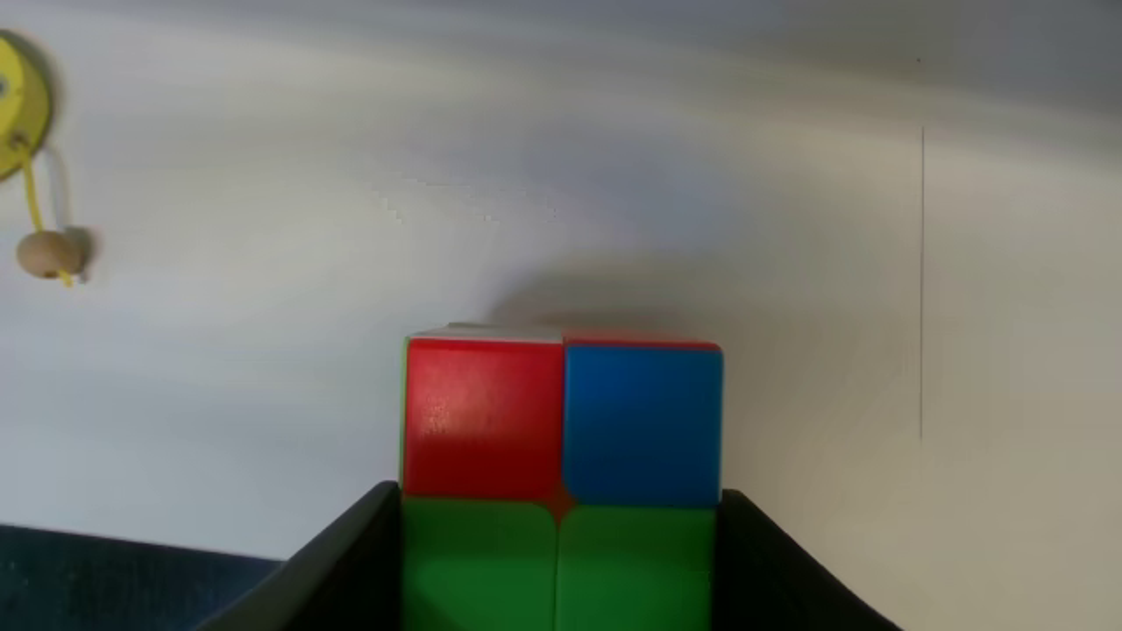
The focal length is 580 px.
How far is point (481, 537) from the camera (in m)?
0.086
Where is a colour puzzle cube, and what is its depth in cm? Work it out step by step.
Position in the image: (563, 432)
Edge pixels: (402, 476), (717, 482)
Apparent size = √((717 - 402)² + (482 - 476)²) = 315 px
True size ≈ 4.8 cm
Depth = focal length · true size / apparent size = 580 · 4.8 / 315 = 8.8 cm
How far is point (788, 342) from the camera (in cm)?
16.2
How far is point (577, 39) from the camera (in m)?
0.176
